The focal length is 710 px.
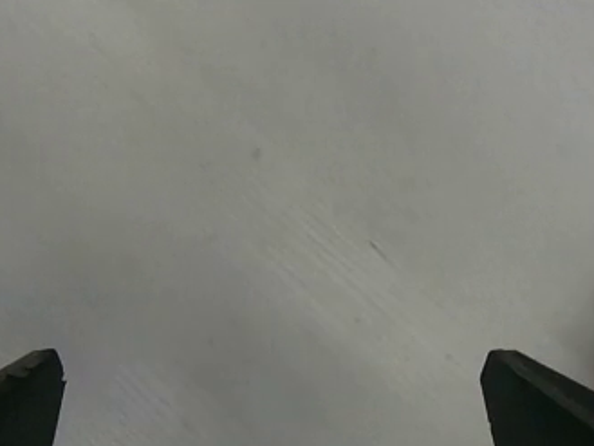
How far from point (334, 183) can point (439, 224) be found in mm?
47

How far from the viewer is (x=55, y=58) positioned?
0.292 metres

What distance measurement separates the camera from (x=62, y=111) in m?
0.290

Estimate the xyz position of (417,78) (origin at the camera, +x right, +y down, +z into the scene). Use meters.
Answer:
(0.051, -0.061, 0.303)

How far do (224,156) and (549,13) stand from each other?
153 millimetres

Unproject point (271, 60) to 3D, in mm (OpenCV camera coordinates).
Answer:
(-11, -67, 299)

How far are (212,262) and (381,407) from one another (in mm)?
91

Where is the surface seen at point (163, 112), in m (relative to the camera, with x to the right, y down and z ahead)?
(-0.055, -0.045, 0.293)

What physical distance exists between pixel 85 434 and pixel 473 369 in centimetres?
16.1

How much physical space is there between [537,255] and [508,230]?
0.016m

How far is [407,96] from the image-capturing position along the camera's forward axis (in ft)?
0.990

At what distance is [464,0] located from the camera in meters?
0.308

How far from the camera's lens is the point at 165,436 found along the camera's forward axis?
281mm

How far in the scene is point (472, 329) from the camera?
0.295 m

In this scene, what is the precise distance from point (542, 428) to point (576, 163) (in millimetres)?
211

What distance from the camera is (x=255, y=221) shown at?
292 mm

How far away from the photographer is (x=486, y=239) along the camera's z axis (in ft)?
0.980

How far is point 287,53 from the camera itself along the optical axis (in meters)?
0.299
